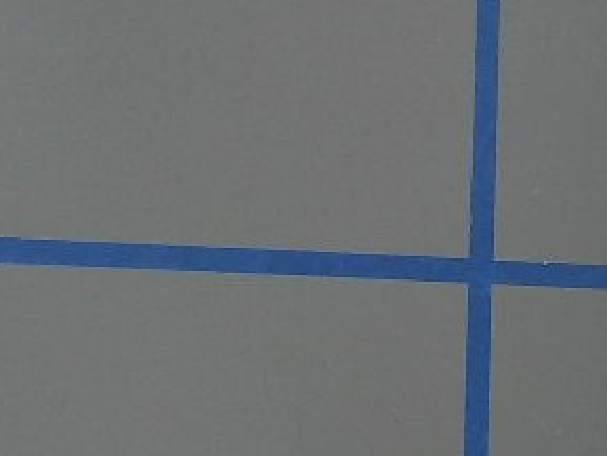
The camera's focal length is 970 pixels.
what is distance of pixel column 410, row 72 to the camera
Answer in millimeters. Leave out the unit.
406

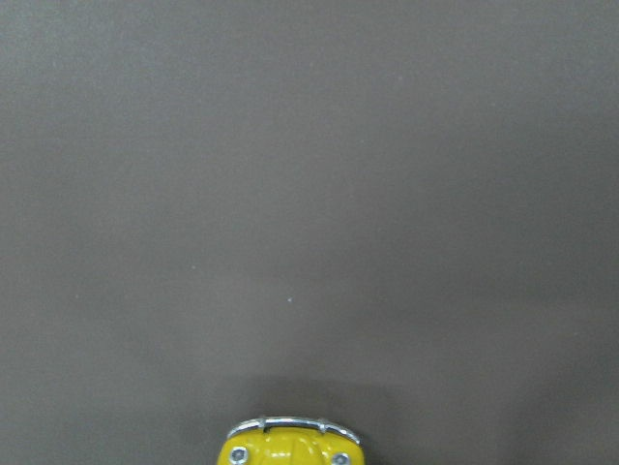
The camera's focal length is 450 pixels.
what is distance of pixel column 271, row 293 to the camera
Answer in millimeters. Leave out the unit.
158

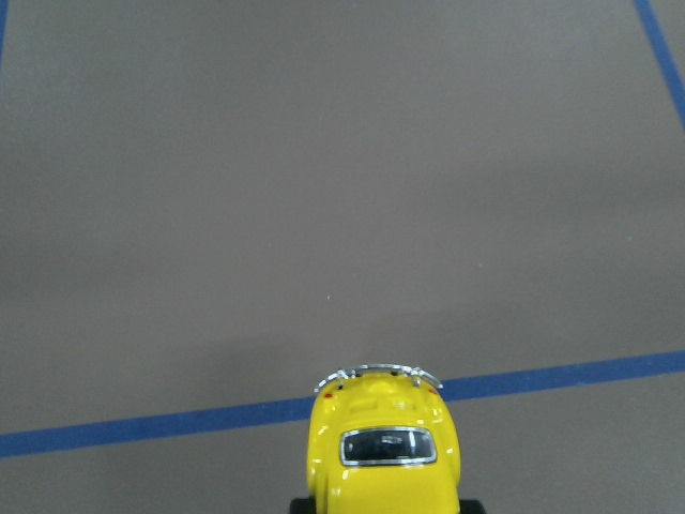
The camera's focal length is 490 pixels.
what is distance of pixel column 319, row 43 to the camera
Answer in millimeters. Leave out the unit.
304

